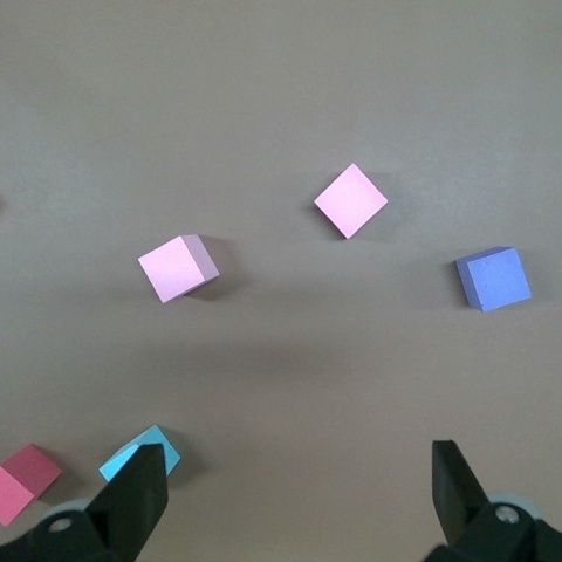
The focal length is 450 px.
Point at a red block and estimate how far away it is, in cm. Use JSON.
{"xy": [14, 482], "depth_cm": 56.2}
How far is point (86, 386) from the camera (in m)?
0.611
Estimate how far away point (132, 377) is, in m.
0.607
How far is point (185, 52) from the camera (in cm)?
55.2
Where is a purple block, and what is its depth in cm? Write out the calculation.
Pixel: (494, 278)
Edge pixels: (485, 251), (502, 307)
Size in the image = √((502 - 485)² + (307 - 251)²) = 59 px
Actual size ≈ 6.7 cm
Depth = focal length × actual size / size in the image = 450 × 6.7 / 59 = 51.1 cm
